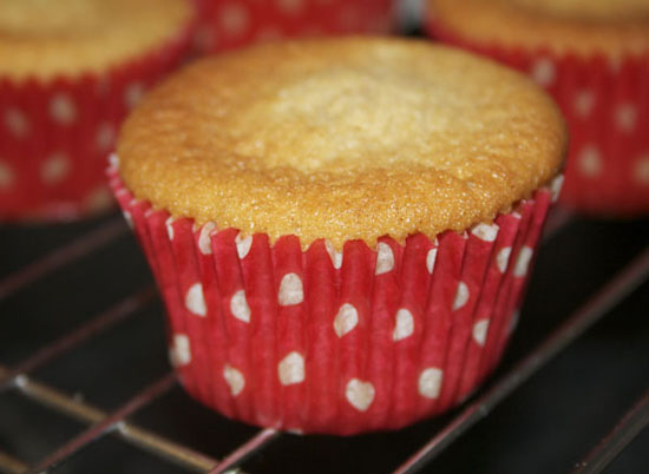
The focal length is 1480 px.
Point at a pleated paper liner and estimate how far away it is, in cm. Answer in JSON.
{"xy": [336, 316], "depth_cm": 22.5}
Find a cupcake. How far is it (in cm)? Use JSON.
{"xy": [339, 225], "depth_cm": 21.5}
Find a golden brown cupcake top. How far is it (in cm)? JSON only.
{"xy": [343, 140], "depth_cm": 23.3}
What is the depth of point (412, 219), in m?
0.217
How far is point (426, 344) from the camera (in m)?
0.232
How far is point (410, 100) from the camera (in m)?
0.241
